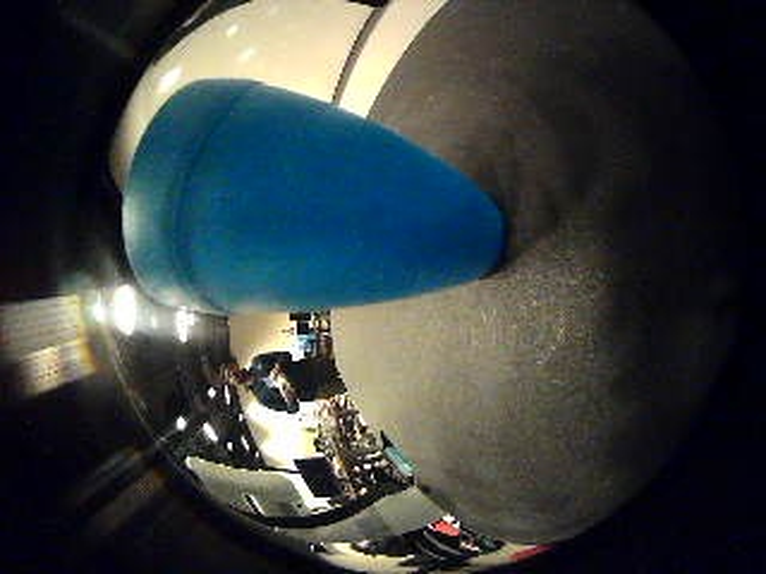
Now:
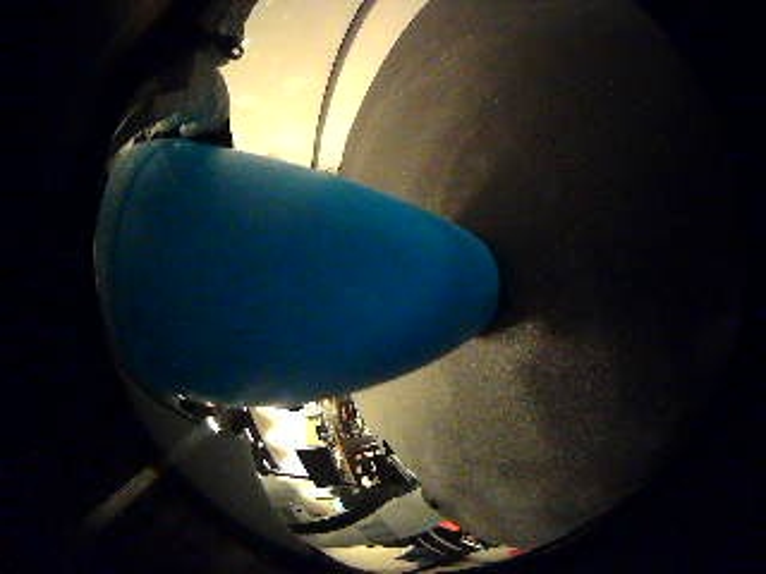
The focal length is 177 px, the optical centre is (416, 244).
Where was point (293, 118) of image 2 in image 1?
hidden
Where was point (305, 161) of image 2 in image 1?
hidden
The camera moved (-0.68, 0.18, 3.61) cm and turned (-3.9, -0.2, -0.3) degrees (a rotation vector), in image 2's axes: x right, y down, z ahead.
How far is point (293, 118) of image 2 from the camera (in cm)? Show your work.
Same point in image 1: hidden, so can't triangulate
Estimated depth: about 59.0 cm
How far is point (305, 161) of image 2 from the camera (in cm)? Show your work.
Same point in image 1: hidden, so can't triangulate
Estimated depth: about 90.4 cm
